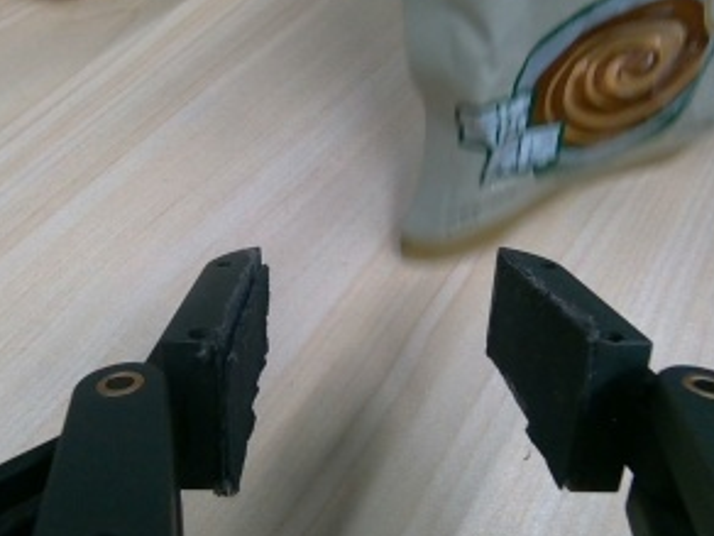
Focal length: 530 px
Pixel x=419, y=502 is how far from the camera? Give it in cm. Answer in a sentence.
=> From the lens, pixel x=419, y=502 is about 13.0 cm away.
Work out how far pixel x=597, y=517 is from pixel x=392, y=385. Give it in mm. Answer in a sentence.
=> Going straight from pixel x=597, y=517 to pixel x=392, y=385 covers 59 mm.
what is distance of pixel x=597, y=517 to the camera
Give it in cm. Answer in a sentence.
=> The depth of pixel x=597, y=517 is 13.4 cm.
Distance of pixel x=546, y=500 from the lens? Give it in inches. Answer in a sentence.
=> The depth of pixel x=546, y=500 is 5.3 in.
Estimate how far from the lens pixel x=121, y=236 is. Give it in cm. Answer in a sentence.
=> Pixel x=121, y=236 is at a depth of 15.2 cm.
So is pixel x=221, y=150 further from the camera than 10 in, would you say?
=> nope
